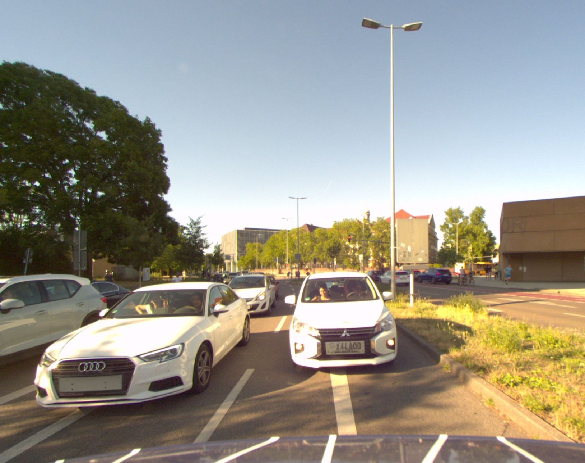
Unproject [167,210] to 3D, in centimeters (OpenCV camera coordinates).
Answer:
(-1208, -184, 3493)

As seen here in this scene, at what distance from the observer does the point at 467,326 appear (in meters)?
7.70

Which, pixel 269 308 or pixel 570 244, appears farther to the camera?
pixel 570 244

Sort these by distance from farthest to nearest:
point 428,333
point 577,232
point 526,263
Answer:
point 526,263, point 577,232, point 428,333

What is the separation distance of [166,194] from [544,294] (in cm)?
3698

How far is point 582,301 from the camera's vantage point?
42.4 ft

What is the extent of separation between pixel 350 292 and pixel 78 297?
18.6 feet

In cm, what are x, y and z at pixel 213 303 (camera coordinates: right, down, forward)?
(-131, 127, 575)

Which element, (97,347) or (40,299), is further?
(40,299)

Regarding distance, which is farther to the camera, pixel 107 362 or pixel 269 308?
pixel 269 308

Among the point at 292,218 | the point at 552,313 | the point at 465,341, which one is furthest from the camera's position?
the point at 292,218

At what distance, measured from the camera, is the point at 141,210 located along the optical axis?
33665 millimetres

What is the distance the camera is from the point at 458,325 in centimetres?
789

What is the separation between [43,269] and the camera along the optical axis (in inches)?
1524

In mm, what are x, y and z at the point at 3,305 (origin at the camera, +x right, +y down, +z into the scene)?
(-4807, 1309, 6098)

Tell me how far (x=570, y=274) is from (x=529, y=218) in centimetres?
759

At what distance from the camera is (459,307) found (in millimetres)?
9836

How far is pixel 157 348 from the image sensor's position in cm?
393

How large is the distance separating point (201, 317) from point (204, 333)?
314 millimetres

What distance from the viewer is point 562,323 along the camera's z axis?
857cm

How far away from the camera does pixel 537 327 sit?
827cm

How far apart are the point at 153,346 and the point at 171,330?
1.67 ft

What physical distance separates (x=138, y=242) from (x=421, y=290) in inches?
782
